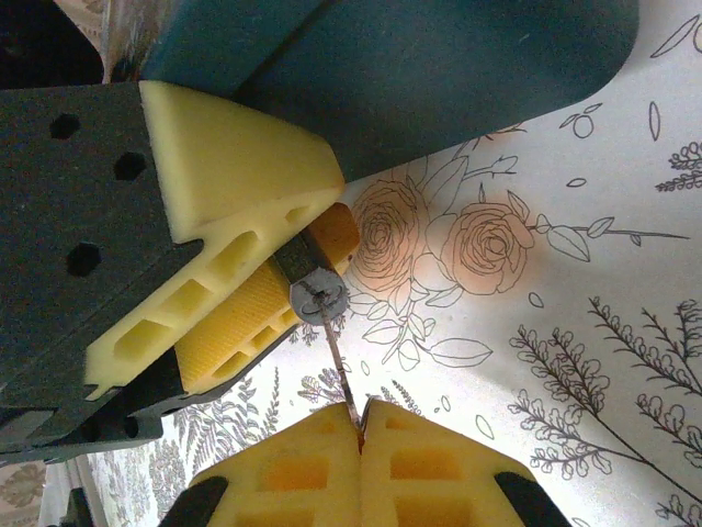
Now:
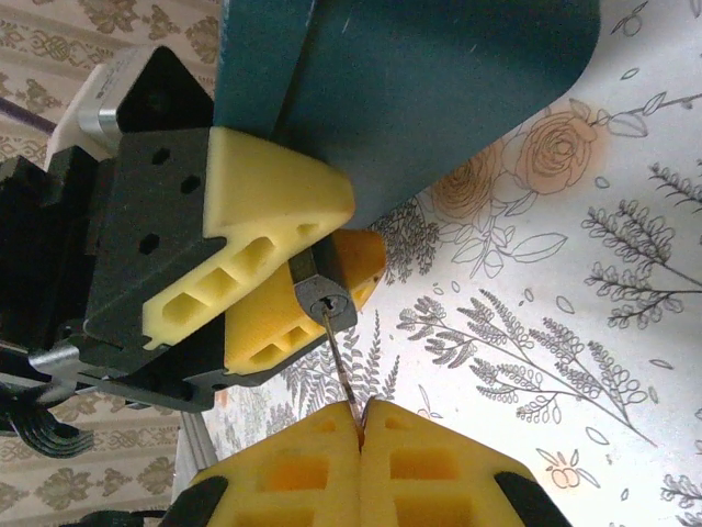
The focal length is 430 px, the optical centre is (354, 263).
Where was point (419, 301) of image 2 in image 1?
[324, 372]
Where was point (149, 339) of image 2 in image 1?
moved
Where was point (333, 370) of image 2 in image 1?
[226, 420]
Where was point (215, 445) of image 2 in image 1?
[92, 463]
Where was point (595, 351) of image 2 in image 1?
hidden
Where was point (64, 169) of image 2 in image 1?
moved
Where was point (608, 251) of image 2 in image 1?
[536, 381]
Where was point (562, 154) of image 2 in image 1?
[494, 252]
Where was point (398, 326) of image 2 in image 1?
[300, 393]
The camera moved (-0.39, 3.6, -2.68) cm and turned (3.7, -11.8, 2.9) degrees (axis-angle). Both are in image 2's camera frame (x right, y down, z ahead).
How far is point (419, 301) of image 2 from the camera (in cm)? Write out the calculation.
Match in image 1: (324, 372)
Lens distortion: small
With the camera's turn undone = (324, 372) rotated by (-3.7, 11.8, -2.9) degrees = (420, 402)
Shift in y = 402 - 301 = 101 px
Pixels from centre = 402 - 263 = 139 px
Depth = (focal length × move down - pixels from centre × move ahead) / shift = (430 × 3.6 - 139 × (-2.68)) / 101 = (1548 - (-372.52)) / 101 = 1920.52 / 101 = 19.0 cm
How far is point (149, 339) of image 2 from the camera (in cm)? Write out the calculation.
Match in image 1: it moved, so can't triangulate
Depth by eye ≈ 10.9 cm
